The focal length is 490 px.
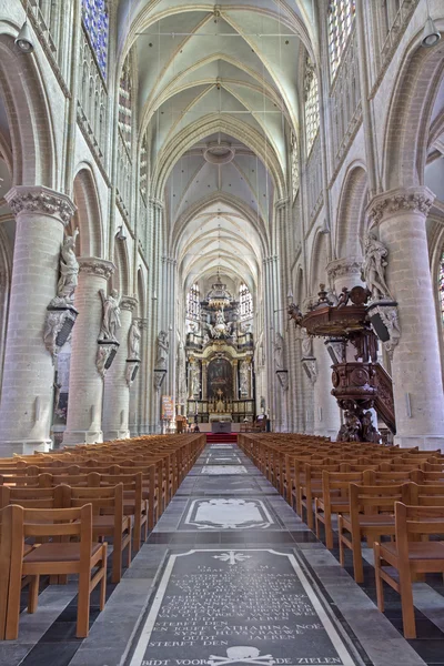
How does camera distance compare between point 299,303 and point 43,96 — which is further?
point 299,303

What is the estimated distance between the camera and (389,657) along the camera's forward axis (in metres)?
2.66

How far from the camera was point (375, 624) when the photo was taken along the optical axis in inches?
122

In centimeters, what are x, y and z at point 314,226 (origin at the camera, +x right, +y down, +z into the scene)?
(382, -437, 2023)

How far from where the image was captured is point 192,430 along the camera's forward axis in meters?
40.4

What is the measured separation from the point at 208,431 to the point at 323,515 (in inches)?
1546

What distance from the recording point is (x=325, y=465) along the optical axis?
18.3 feet

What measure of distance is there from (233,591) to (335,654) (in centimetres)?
115

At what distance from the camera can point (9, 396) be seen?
31.7ft

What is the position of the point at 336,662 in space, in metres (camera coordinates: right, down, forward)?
(0.61, 1.76, 2.63)

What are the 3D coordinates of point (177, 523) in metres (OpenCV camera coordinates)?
(-0.56, 2.39, 6.17)

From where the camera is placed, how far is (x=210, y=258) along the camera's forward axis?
50.7 m

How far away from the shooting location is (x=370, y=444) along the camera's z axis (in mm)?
9867

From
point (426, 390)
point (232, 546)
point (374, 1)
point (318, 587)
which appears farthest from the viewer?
point (374, 1)

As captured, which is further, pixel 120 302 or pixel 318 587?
pixel 120 302

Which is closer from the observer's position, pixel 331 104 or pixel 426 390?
pixel 426 390

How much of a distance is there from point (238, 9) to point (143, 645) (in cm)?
2390

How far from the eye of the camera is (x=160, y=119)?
27.0 metres

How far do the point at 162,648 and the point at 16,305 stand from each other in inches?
337

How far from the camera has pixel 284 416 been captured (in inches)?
1073

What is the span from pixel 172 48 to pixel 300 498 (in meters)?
22.3

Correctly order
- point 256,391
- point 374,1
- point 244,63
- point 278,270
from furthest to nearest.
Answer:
point 256,391 → point 278,270 → point 244,63 → point 374,1

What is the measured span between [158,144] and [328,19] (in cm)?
1220
